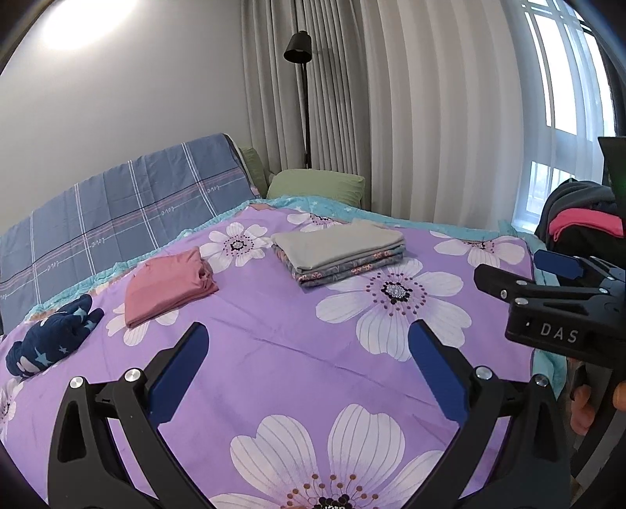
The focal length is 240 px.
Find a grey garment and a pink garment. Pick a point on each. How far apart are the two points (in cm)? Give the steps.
Grey garment: at (324, 248), depth ≈ 45.7 cm
Pink garment: at (166, 283), depth ≈ 44.6 cm
Offset across the image ≈ 34.2 cm
Depth offset = 45.7 - 44.6 = 1.1 cm
Distance = √(offset across the image² + depth offset²) = √(34.2² + 1.1²) = 34.2 cm
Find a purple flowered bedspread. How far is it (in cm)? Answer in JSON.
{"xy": [307, 400], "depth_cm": 23.8}
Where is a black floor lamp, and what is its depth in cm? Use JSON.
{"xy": [298, 50], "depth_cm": 76.8}
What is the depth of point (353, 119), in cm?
96.9
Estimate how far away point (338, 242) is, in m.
0.469
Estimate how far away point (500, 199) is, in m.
0.706
